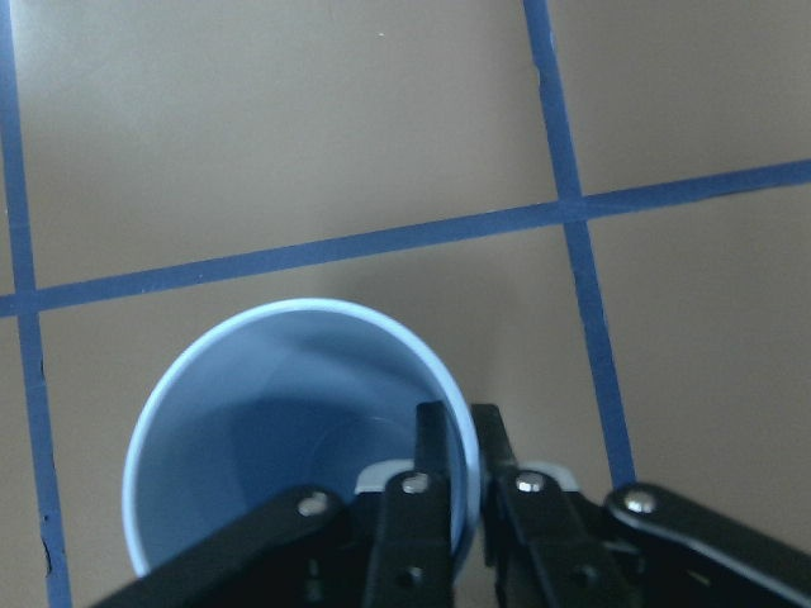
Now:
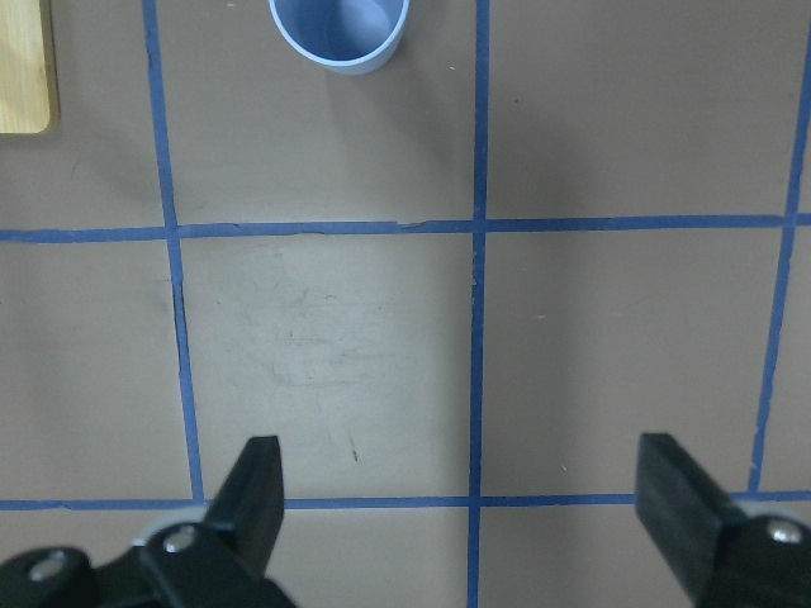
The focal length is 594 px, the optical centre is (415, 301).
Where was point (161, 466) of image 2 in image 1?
out of view
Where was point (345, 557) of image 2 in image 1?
out of view
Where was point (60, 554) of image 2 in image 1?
on the gripper
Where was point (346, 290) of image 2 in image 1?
out of view
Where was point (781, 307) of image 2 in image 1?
out of view
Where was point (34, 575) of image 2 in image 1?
on the gripper
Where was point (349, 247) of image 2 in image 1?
out of view
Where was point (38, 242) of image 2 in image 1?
out of view
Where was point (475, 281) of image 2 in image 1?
out of view
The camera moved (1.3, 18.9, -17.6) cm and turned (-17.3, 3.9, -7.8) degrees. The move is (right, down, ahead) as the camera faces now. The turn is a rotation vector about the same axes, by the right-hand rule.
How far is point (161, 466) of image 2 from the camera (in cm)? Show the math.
Match in image 1: out of view, so can't triangulate
Estimated depth ≈ 51.0 cm
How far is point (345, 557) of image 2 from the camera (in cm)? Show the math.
Match in image 1: out of view, so can't triangulate
Estimated depth ≈ 52.9 cm
